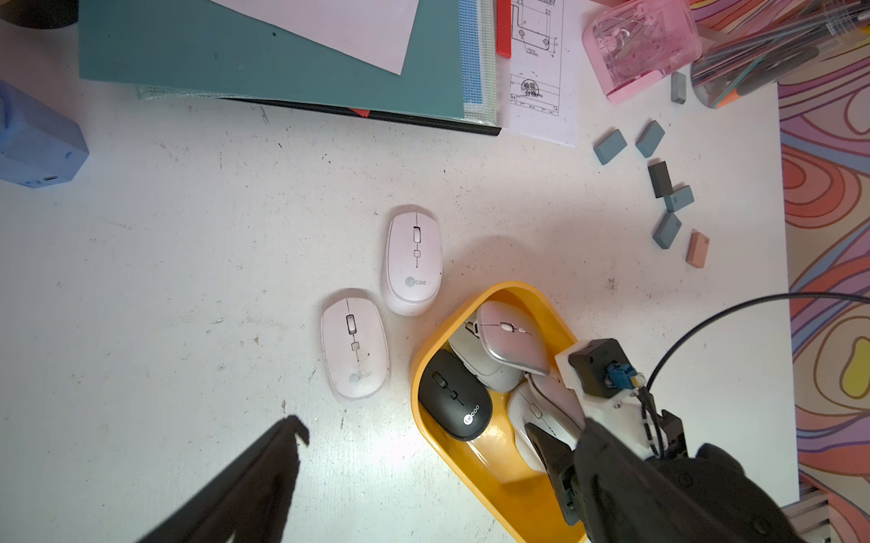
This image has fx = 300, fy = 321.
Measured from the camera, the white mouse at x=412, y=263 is 300 mm away.
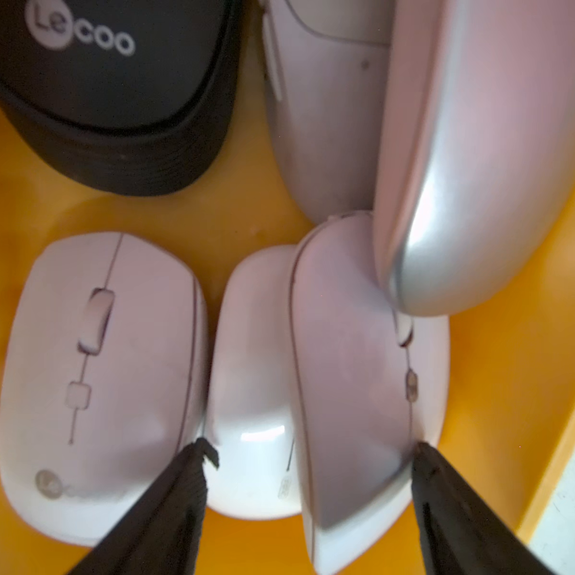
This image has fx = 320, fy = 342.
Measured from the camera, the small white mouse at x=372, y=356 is 83 mm away.
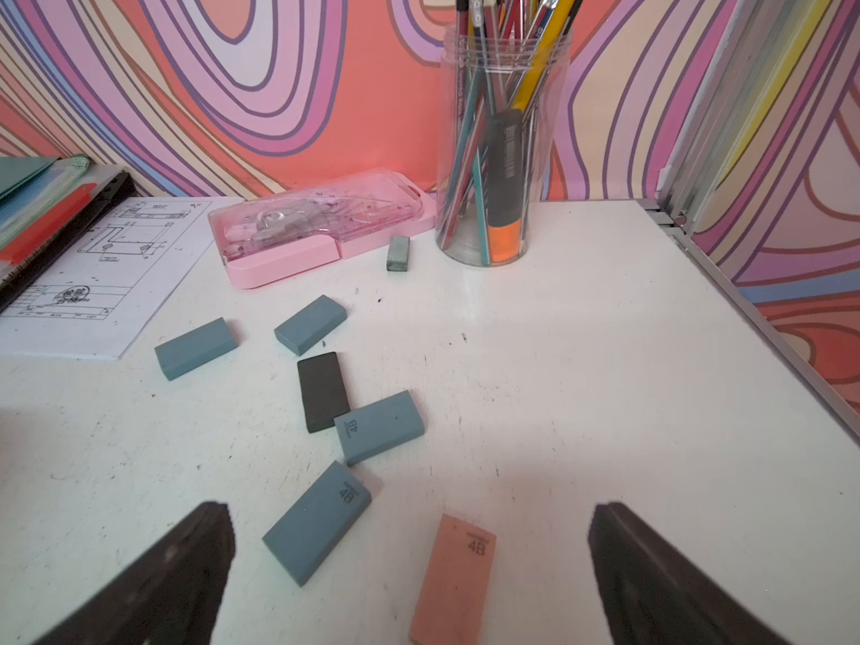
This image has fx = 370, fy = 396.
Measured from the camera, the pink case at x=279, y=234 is 330 mm away.
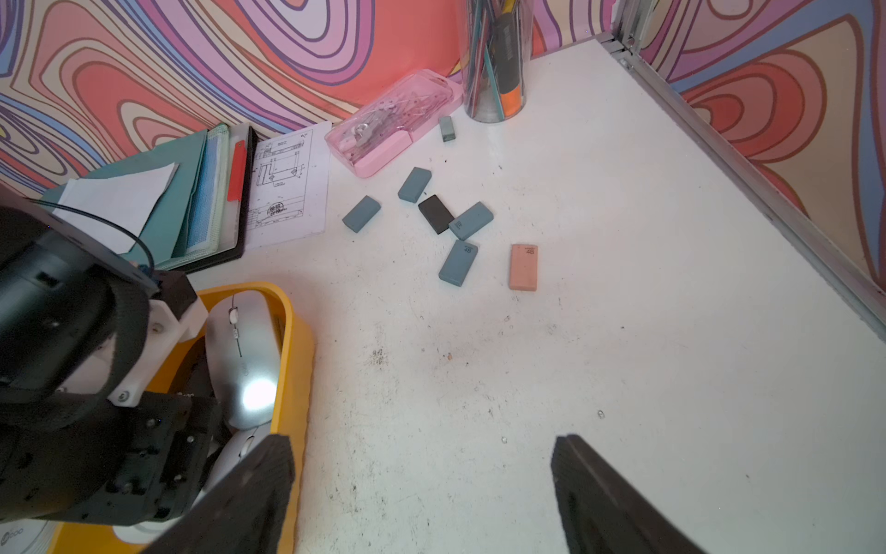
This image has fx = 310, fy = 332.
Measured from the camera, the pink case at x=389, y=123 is 449 mm away.
